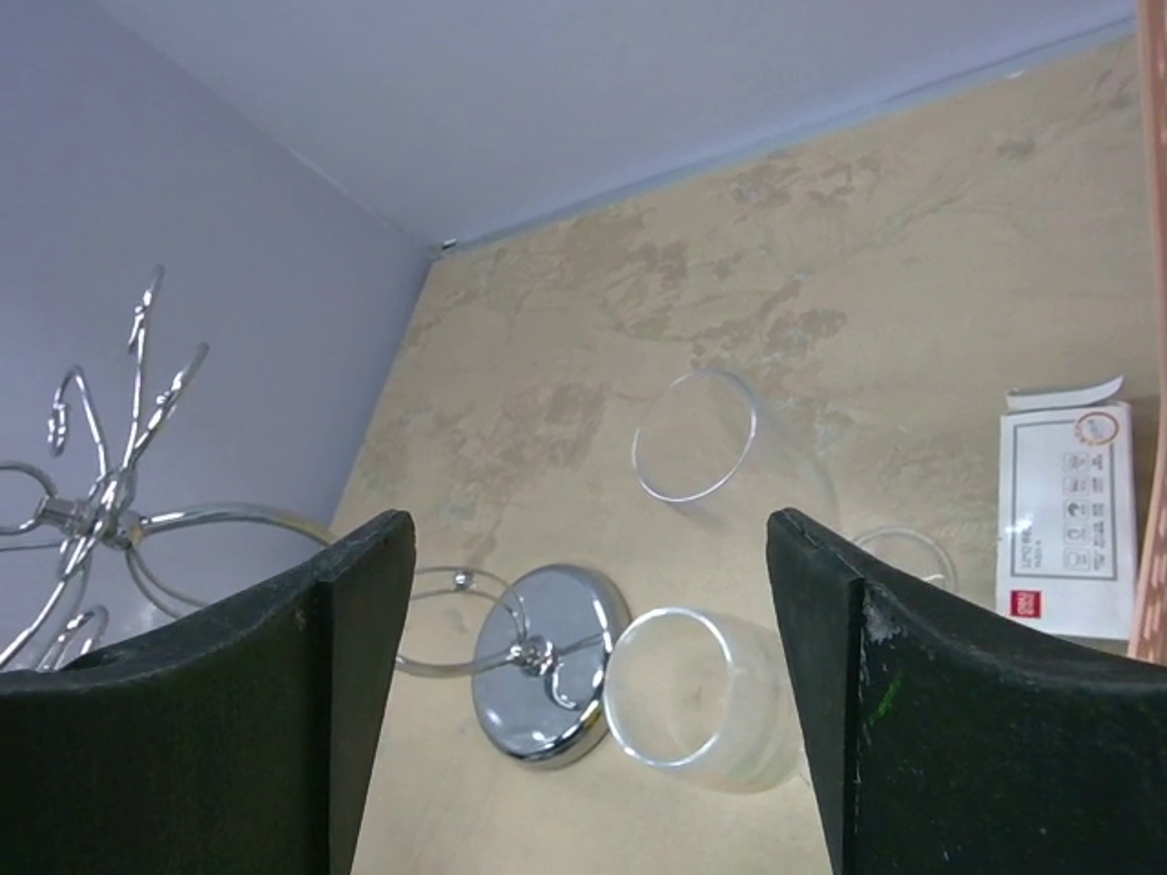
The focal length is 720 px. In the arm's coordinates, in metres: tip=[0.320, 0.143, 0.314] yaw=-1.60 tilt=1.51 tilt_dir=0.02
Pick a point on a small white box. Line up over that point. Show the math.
Small white box: at (1067, 545)
Spot straight below the gripper: (991, 748)
Error right in the picture ≈ 0.065 m
Error up in the picture ≈ 0.073 m
Picture right, in the arm's axes = (cos(yaw), sin(yaw)) = (cos(-1.60), sin(-1.60)) = (-0.029, -1.000)
Picture up, in the arm's axes = (-sin(yaw), cos(yaw)) = (1.000, -0.029)
Move = error right · picture right + error up · picture up = 0.065 · (-0.029, -1.000) + 0.073 · (1.000, -0.029) = (0.071, -0.067) m
Goal = tip + move = (0.320, 0.143) + (0.071, -0.067) = (0.391, 0.076) m
Length of the move = √(0.071² + (-0.067)²) = 0.098 m
Lined up before moving (within 0.02 m)? 0.098 ≥ 0.02, so no
